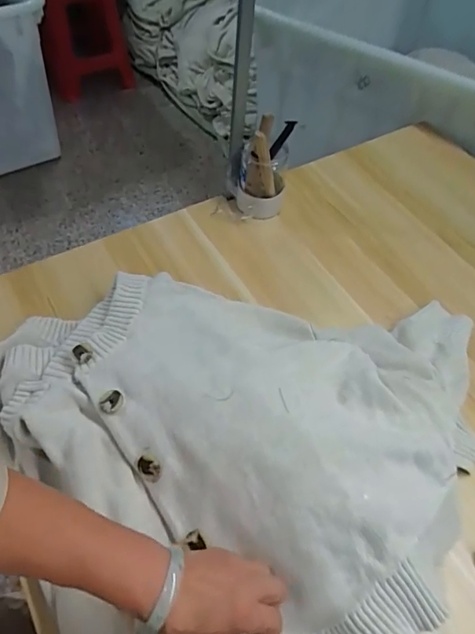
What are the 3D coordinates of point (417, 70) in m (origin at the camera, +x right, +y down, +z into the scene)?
(0.394, -0.541, 1.030)

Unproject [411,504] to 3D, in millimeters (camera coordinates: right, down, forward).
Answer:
(168, 181, 460)

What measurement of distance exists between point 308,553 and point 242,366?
0.653ft

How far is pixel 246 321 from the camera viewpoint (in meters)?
0.624

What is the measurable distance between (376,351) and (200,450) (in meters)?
0.289

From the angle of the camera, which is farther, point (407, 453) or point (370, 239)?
point (370, 239)

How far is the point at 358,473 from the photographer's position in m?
0.455

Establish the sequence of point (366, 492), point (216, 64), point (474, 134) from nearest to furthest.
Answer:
point (366, 492), point (474, 134), point (216, 64)

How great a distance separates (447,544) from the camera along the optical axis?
1.745ft

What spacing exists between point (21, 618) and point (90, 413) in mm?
364

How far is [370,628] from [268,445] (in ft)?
0.586

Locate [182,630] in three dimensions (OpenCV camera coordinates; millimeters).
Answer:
(-43, 243, 371)

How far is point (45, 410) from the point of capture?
20.78 inches

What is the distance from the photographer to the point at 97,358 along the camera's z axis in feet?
1.854

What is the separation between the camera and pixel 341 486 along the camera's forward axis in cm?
44.1

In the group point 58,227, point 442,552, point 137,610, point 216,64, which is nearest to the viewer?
point 137,610

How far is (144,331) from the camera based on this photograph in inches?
23.48

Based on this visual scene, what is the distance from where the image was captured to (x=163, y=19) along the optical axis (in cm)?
236.2

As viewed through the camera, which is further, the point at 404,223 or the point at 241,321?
the point at 404,223

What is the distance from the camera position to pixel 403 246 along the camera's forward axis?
0.818 m

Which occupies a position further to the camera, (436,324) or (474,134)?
(474,134)

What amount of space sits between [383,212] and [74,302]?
0.544 m

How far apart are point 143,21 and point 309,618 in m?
2.677
